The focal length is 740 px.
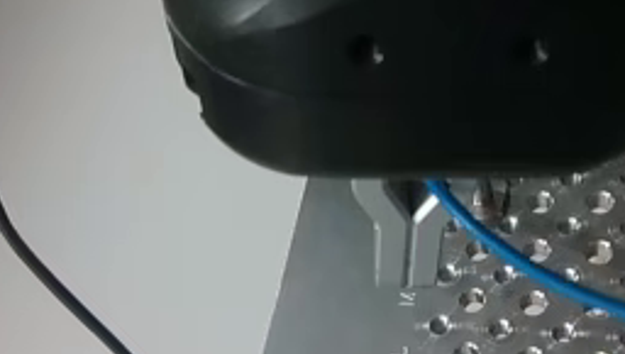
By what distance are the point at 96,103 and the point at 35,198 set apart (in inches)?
8.52

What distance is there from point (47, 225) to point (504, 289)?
1141mm

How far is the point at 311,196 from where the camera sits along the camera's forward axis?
0.969 ft

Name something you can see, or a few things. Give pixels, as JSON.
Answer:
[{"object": "blue cable", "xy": [621, 308]}]

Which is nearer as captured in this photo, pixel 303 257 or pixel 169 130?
pixel 303 257

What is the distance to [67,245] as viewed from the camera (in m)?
1.227

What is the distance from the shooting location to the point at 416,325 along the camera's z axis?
24.8cm

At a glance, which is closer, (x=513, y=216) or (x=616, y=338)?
(x=616, y=338)

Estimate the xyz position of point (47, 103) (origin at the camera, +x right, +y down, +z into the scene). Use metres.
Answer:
(-0.503, -0.137, 1.463)

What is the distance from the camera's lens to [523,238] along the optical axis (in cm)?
25.5

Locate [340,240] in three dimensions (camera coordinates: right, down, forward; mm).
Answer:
(11, 24, 278)

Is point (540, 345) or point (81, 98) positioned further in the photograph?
point (81, 98)

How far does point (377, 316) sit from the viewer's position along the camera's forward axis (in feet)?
0.835

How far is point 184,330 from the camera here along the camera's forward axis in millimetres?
1052

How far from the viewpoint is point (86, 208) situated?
126.3 cm

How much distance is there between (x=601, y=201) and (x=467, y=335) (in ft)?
0.221

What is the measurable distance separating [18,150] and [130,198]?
0.990 feet

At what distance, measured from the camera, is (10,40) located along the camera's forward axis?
1.625m
